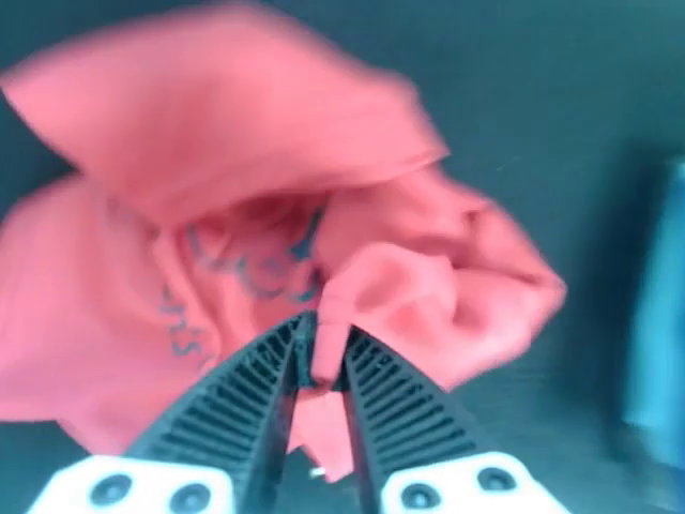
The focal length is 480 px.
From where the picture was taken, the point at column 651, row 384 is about 0.192 m away.
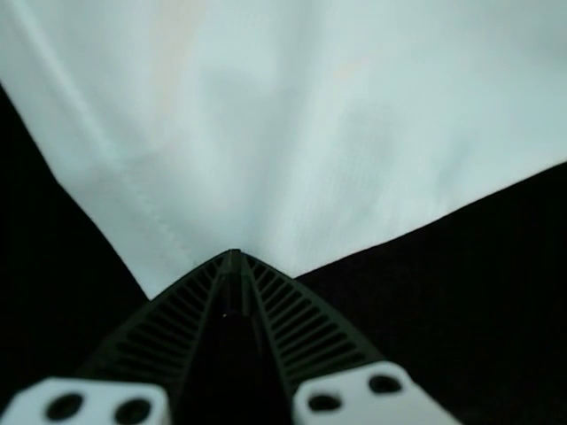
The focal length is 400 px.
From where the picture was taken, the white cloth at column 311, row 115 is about 0.128 m away.
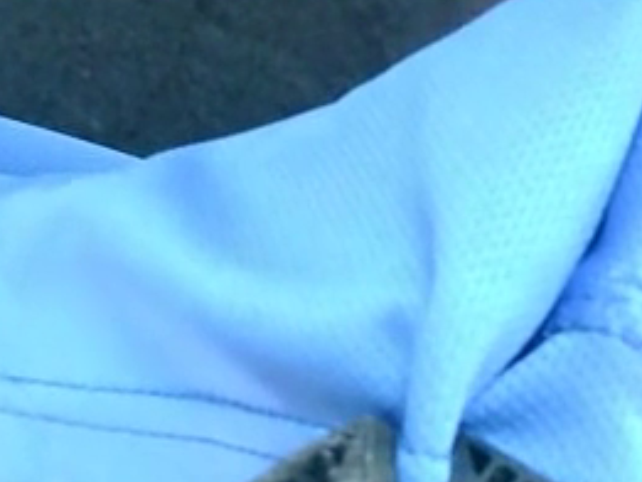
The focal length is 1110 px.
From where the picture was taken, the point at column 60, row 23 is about 0.221 m away.
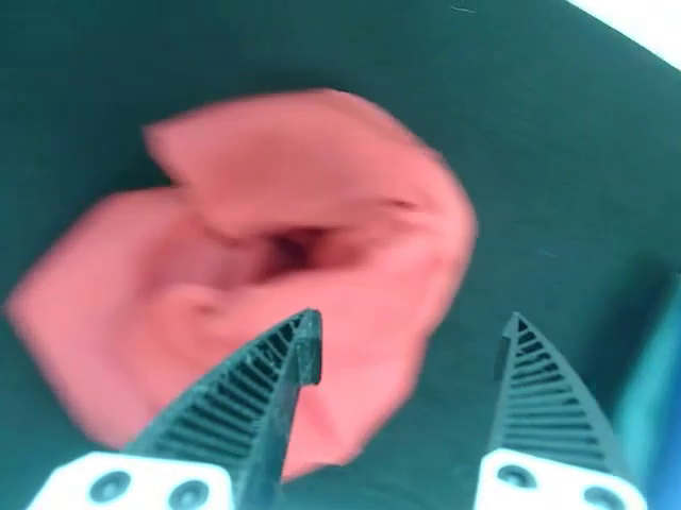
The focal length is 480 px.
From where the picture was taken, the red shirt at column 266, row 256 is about 0.250 m away.
